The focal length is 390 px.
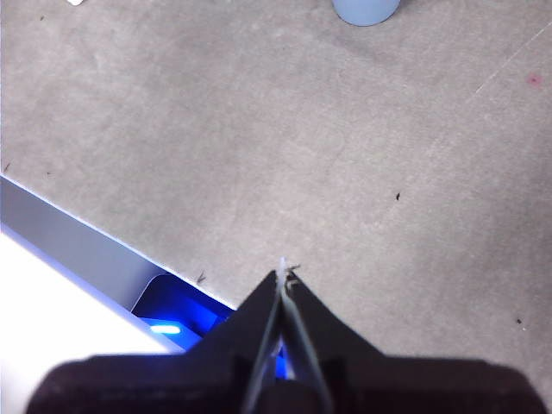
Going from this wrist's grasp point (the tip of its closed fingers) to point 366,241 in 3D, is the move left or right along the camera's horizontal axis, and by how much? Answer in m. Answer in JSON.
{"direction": "right", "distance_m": 0.062}

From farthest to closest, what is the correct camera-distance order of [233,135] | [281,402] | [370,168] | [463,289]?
[233,135], [370,168], [463,289], [281,402]

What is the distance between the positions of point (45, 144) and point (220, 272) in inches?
8.18

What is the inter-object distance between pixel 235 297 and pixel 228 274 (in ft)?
0.059

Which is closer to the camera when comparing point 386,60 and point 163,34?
point 386,60

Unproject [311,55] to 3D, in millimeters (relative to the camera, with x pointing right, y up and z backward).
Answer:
(24, 126, -328)

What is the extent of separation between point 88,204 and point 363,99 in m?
0.247

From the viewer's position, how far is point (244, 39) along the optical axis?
344mm

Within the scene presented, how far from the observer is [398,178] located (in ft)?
0.960

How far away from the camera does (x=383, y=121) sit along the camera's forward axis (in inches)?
11.99

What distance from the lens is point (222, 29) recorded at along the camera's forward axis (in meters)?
0.350

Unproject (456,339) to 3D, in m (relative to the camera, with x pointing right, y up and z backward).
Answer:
(0.116, -0.089, -0.261)

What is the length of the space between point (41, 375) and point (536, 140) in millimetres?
423

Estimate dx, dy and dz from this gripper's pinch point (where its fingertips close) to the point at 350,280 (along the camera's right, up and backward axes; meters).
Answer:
(0.049, -0.029, -0.149)

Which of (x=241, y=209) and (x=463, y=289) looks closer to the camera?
(x=463, y=289)

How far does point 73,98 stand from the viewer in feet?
1.189

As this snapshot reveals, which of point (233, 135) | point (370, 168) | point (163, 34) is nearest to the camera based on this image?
point (370, 168)

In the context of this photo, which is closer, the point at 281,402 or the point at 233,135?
the point at 281,402

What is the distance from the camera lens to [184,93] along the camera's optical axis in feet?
1.126

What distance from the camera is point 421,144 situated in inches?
11.62

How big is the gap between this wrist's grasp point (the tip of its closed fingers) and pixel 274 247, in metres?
0.165

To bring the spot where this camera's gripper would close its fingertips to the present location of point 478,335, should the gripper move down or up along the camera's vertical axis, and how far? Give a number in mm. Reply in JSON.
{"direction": "down", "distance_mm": 61}

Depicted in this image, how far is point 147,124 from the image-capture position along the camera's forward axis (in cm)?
34.3

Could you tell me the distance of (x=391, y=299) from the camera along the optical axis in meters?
0.274

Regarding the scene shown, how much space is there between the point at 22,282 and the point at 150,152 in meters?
0.156

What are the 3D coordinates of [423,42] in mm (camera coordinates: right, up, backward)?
(113, 130, -312)

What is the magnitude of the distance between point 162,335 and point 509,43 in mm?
357
